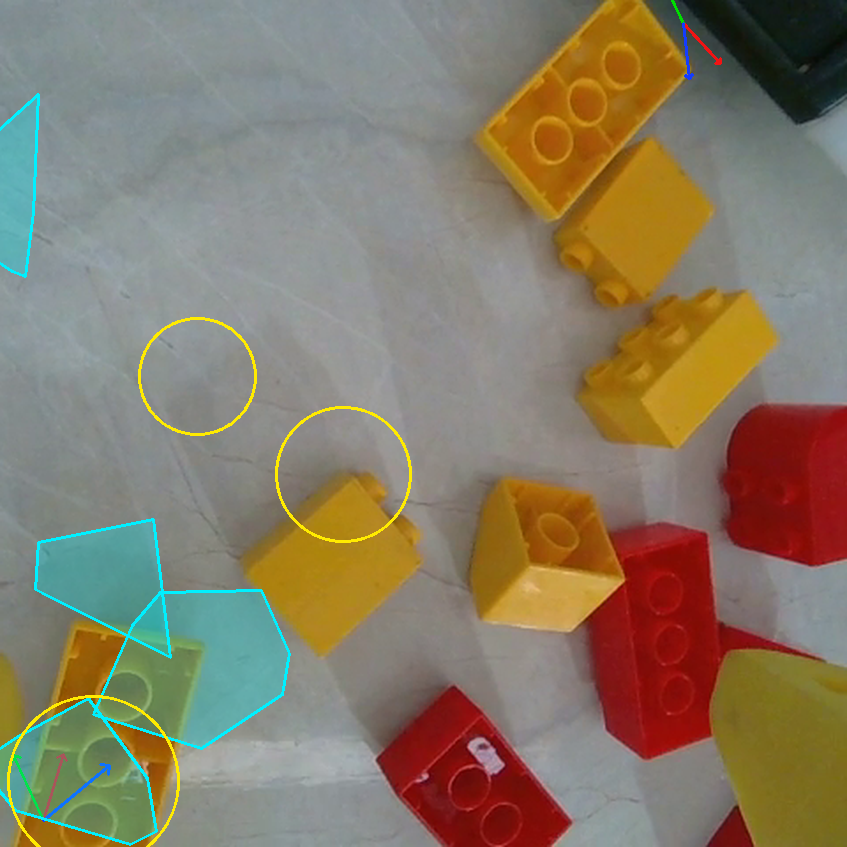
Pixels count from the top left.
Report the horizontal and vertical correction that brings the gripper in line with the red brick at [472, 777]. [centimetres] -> right by 3.0, then down by 10.0
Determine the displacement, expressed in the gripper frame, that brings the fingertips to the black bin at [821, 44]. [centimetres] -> right by 12.9, then up by 8.4, then forward by 15.2
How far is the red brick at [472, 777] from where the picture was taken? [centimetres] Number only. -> 19.2
